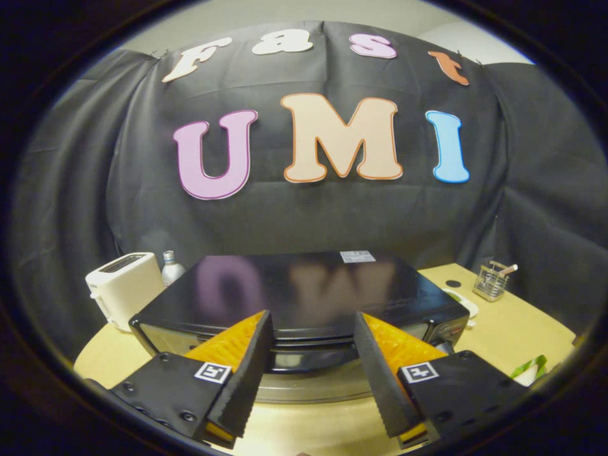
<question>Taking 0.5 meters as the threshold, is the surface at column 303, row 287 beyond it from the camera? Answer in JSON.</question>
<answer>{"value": false}</answer>
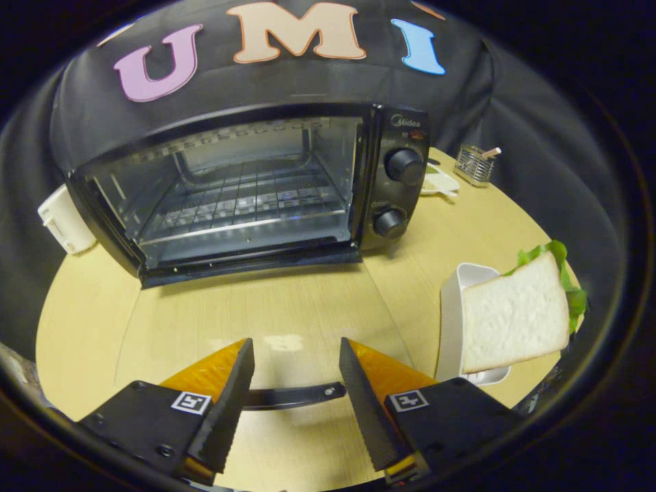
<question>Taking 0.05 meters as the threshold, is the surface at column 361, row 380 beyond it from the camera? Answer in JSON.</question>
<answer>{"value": true}</answer>
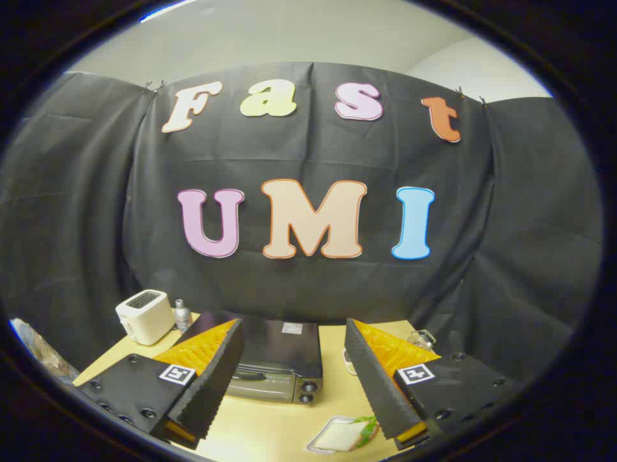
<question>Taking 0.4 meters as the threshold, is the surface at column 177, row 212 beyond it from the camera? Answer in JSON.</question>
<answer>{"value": true}</answer>
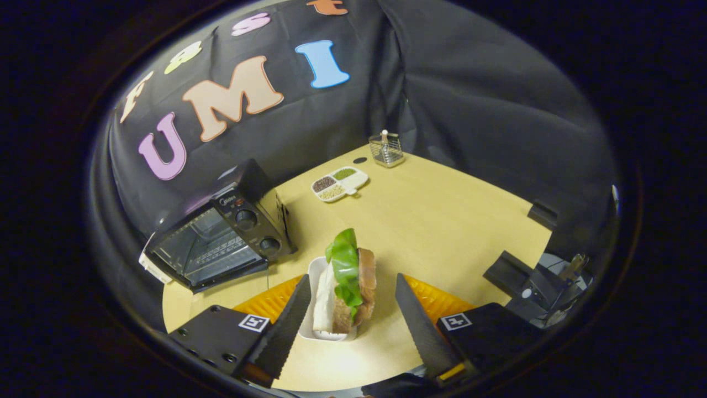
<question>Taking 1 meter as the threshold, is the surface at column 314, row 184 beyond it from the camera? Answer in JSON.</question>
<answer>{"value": false}</answer>
